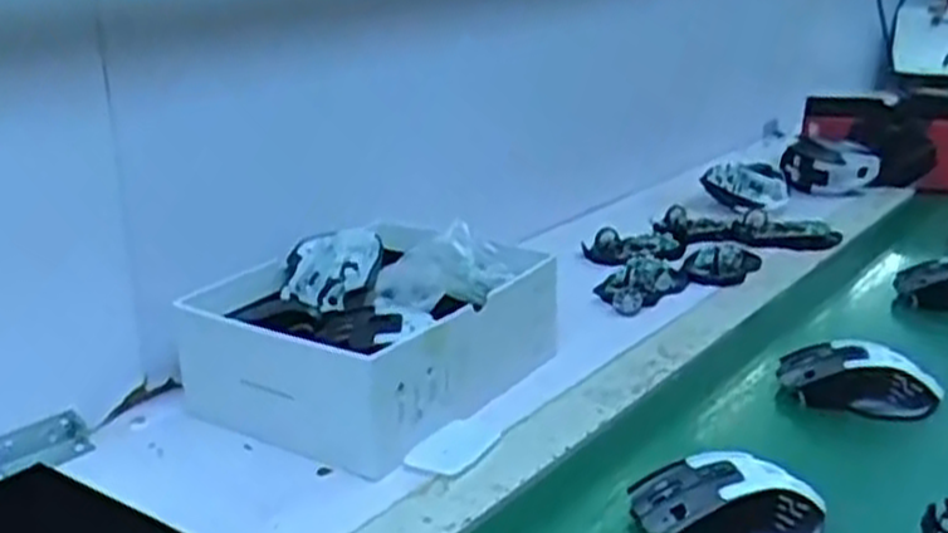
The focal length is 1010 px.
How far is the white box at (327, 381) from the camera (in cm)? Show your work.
Edge pixels: (180, 377), (556, 348)
Actual span ~ 28.9 cm
Apparent span = sqrt((556 - 180)**2 + (377 - 348)**2) = 377 px
Distance from the camera = focal length * actual span / apparent span = 1010 * 28.9 / 377 = 77.4 cm
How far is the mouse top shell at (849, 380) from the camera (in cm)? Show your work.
Edge pixels: (779, 363), (943, 392)
Actual span ~ 11.9 cm
Apparent span = sqrt((943 - 779)**2 + (392 - 363)**2) = 167 px
Distance from the camera = focal length * actual span / apparent span = 1010 * 11.9 / 167 = 72.0 cm
